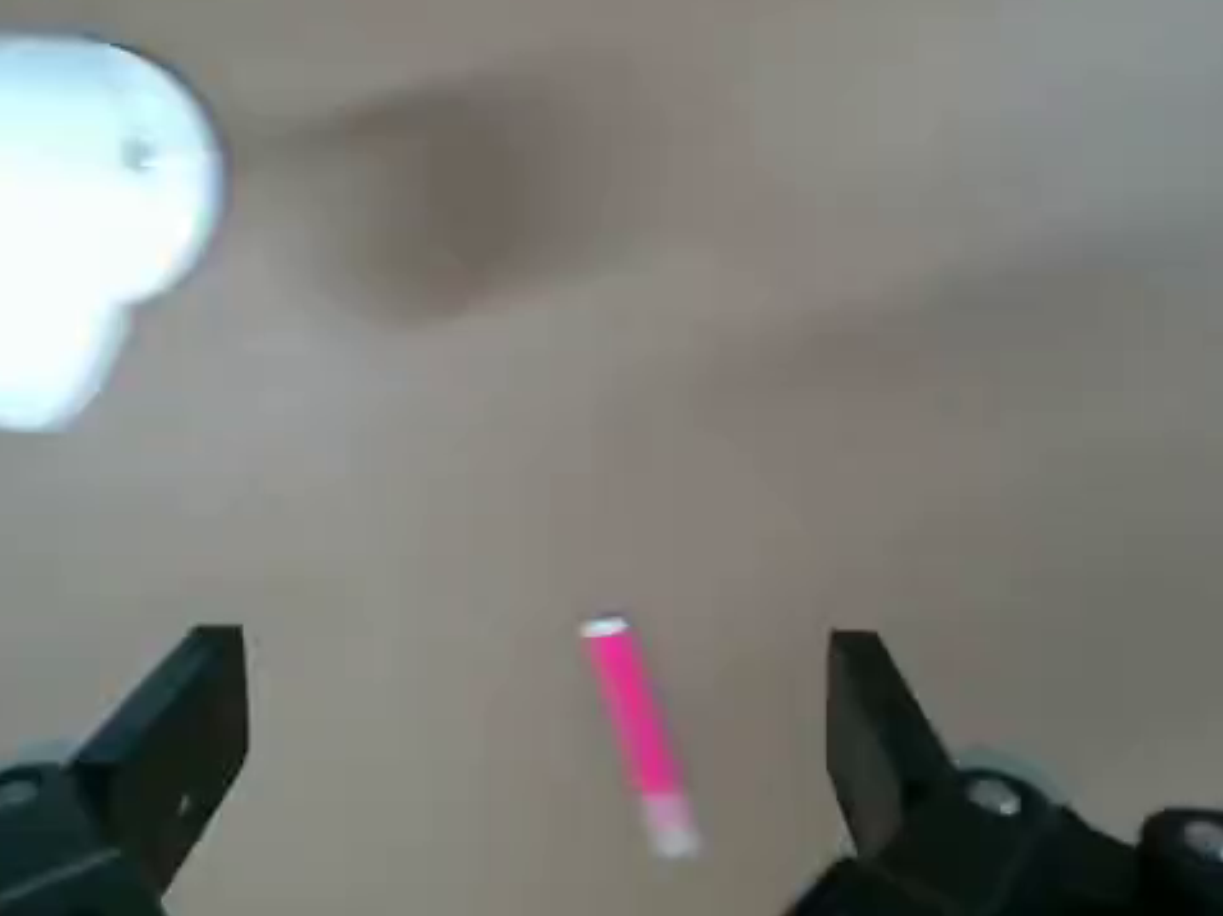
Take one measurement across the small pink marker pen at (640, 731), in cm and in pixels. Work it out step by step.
True size ≈ 13.6 cm
Opposite edges: (601, 618), (683, 855)
Size in the image = √((683 - 601)² + (855 - 618)²) = 251 px
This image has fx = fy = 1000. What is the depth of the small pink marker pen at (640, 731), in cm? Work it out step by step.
Distance from the camera = focal length × true size / size in the image = 1000 × 13.6 / 251 = 54.2 cm
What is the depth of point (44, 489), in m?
0.540
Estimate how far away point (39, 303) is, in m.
0.250
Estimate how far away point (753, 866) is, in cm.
53.3
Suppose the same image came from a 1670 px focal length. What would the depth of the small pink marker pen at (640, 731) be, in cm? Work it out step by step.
Distance from the camera = focal length × true size / size in the image = 1670 × 13.6 / 251 = 90.5 cm
